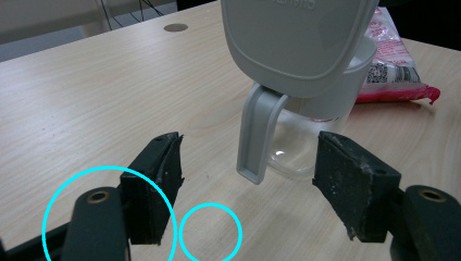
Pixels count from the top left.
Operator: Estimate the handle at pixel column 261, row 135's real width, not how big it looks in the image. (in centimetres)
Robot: I'd put it at 2.1 centimetres.
